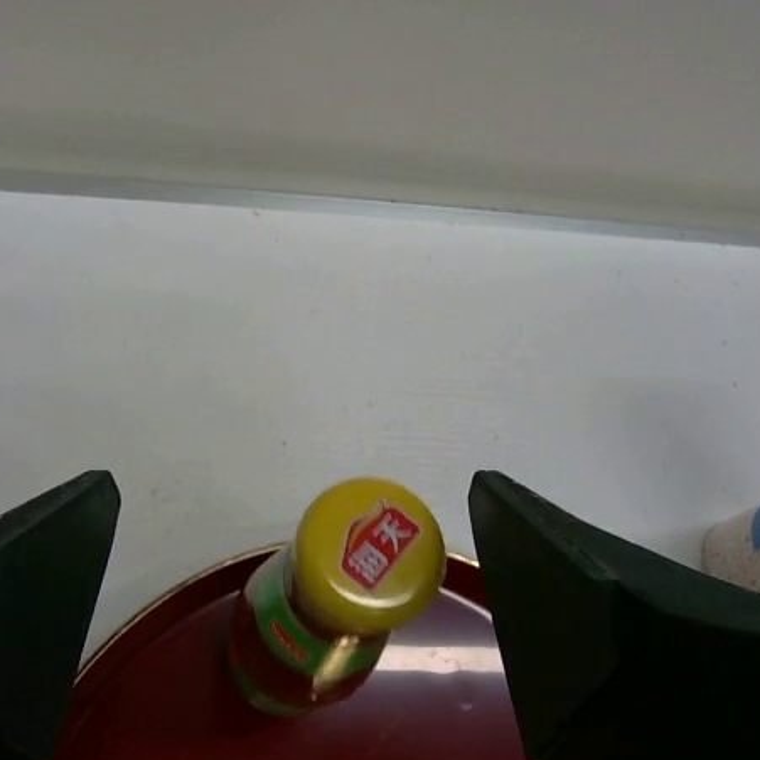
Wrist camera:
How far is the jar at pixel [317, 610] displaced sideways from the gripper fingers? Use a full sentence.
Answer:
With respect to the gripper tips, the lateral displacement of the jar at pixel [317, 610] is 0.6 centimeters right.
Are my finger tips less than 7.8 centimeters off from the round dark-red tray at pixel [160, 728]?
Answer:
No
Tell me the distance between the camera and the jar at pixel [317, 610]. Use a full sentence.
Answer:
The camera sees the jar at pixel [317, 610] at a depth of 14.1 centimeters.
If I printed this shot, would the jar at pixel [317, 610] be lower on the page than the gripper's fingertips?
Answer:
Yes.
